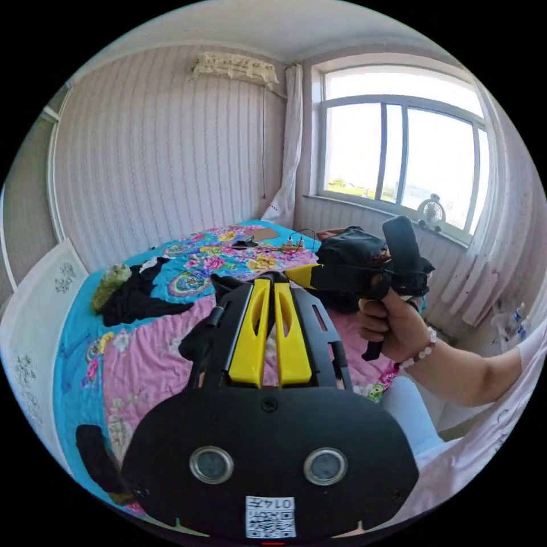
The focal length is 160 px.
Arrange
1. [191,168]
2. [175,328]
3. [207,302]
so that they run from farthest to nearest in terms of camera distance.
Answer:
[191,168] → [207,302] → [175,328]

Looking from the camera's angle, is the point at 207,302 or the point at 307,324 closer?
the point at 307,324

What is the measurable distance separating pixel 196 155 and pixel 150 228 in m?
0.92

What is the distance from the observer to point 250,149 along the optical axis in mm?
1584

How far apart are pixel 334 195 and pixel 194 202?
1.68 meters

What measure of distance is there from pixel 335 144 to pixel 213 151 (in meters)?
1.47

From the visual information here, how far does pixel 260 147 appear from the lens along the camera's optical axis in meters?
1.64

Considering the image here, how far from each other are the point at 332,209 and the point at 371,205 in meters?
0.47

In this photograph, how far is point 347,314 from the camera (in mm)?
710

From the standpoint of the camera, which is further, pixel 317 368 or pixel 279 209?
pixel 279 209

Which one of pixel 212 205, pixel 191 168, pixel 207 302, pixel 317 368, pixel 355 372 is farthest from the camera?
pixel 212 205

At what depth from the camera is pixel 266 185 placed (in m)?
1.96

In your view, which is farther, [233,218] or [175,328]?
[233,218]

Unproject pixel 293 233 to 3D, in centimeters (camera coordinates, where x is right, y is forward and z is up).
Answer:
(16.6, 150.7, 43.4)

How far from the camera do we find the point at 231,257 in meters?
1.20

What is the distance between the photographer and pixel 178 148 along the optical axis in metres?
1.12

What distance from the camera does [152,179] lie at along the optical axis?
44.47 inches

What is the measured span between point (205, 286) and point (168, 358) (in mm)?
483

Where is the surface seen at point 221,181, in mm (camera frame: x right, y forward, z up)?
(-630, 1607, 1126)

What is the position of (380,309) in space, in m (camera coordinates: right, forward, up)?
(0.139, 0.183, -0.041)

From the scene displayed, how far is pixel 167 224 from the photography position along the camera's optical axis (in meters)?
1.46

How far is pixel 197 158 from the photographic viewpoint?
130.8cm

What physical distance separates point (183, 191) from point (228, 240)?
2.576ft
